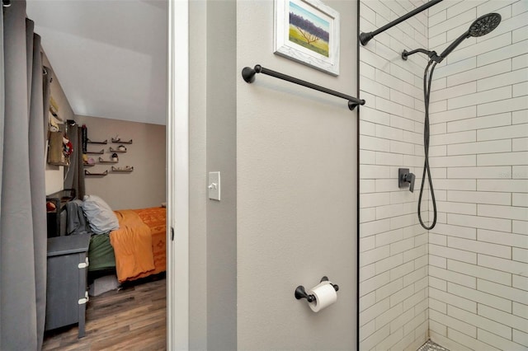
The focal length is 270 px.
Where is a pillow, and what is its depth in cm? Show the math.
Pixel: (99, 214)
Edge pixels: (84, 195), (111, 230)
Size in the image = √((111 - 84)² + (230 - 195)²) = 44 px
Physical size ≈ 47.3 cm
Distance = focal length · physical size / size in the image = 270 · 47.3 / 44 = 290.2 cm
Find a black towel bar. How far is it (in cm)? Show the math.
Pixel: (261, 69)
Edge pixels: (243, 68), (364, 102)
Size in the image = √((364 - 243)² + (102 - 68)²) = 126 px
Physical size ≈ 47.2 cm
Distance = focal length · physical size / size in the image = 270 · 47.2 / 126 = 101.1 cm
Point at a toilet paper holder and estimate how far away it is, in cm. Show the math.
Pixel: (311, 297)
Edge pixels: (295, 296), (337, 284)
Size in the image = √((337 - 295)² + (296 - 284)²) = 44 px
Physical size ≈ 18.3 cm
Distance = focal length · physical size / size in the image = 270 · 18.3 / 44 = 112.3 cm
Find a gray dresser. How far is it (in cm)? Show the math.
Pixel: (67, 281)
Edge pixels: (64, 325), (69, 236)
Size in the image = √((69 - 64)² + (325 - 236)²) = 89 px
Physical size ≈ 70.7 cm
Distance = focal length · physical size / size in the image = 270 · 70.7 / 89 = 214.5 cm
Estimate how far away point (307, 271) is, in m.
1.218
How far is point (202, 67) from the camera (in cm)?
128.6
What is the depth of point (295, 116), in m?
1.184
